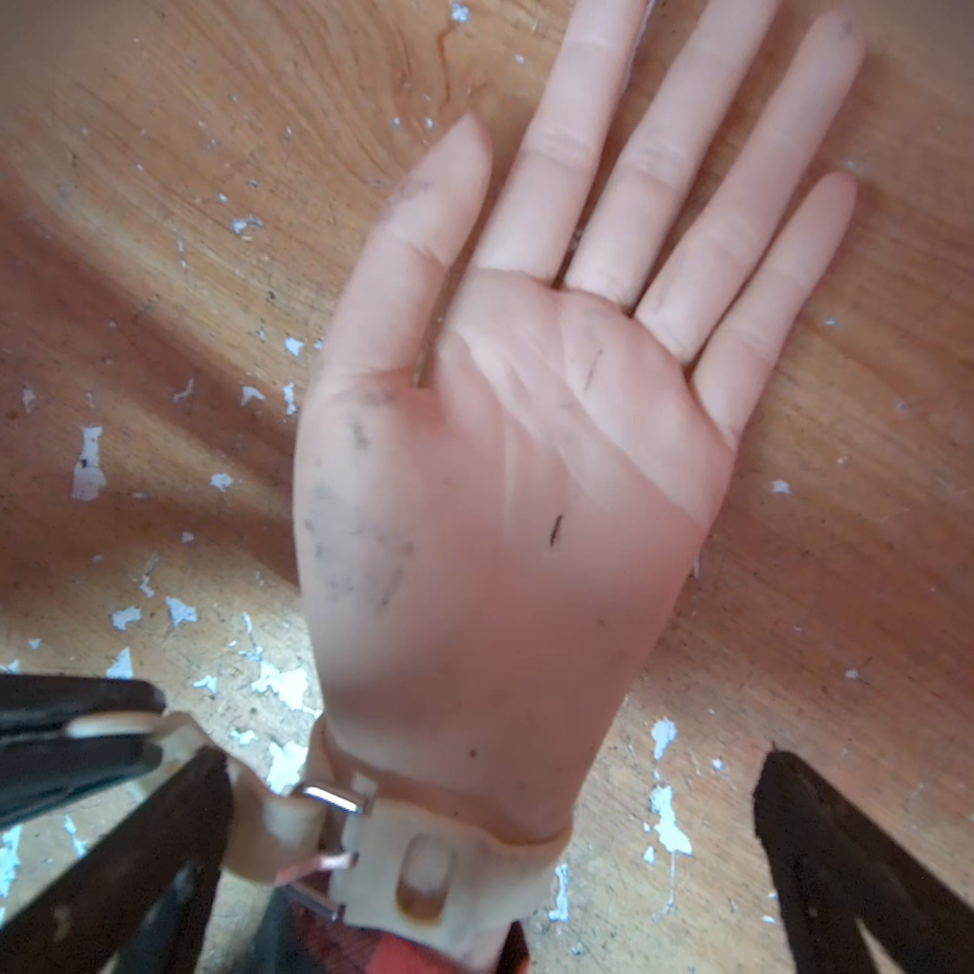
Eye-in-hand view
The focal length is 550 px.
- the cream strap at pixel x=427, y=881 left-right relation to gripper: left
